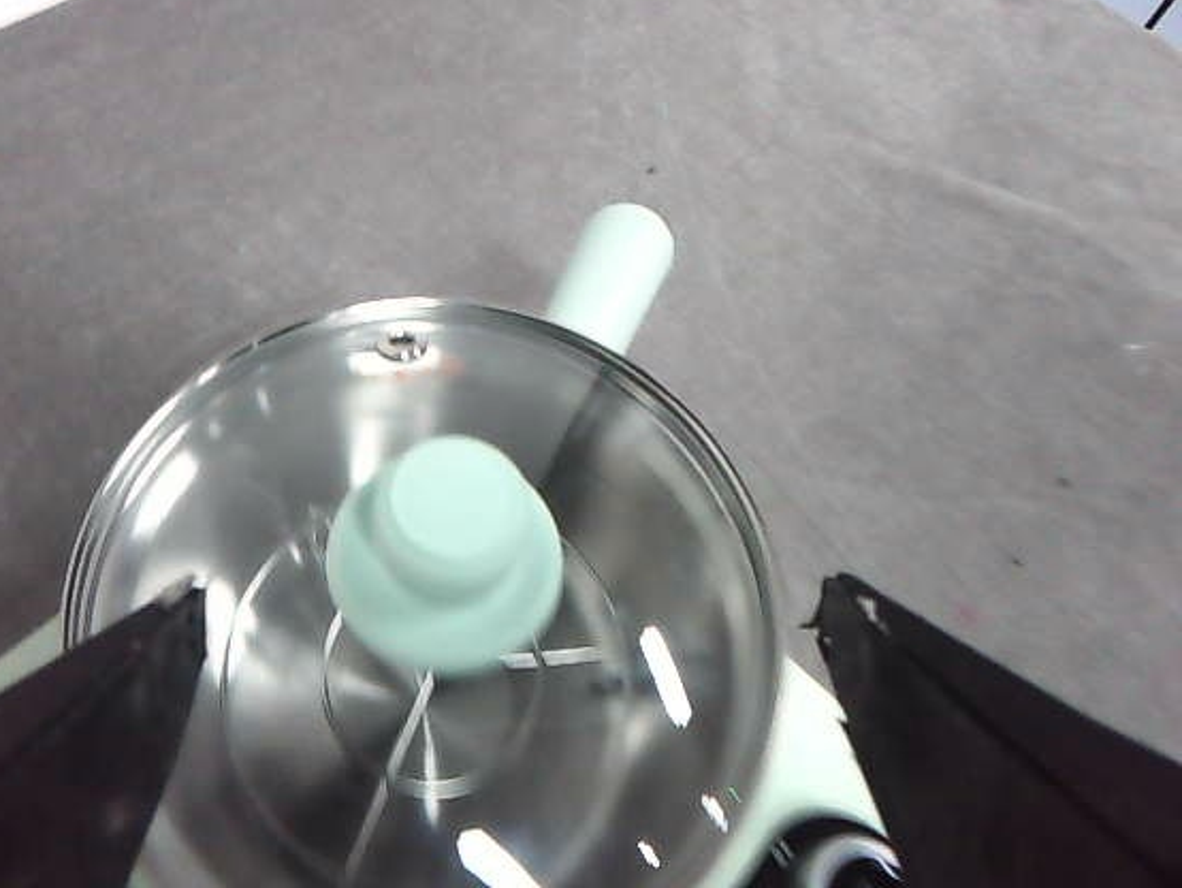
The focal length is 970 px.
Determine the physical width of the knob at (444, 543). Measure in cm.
Probably around 4.7 cm.
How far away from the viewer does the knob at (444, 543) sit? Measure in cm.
I'd estimate 18.5 cm.
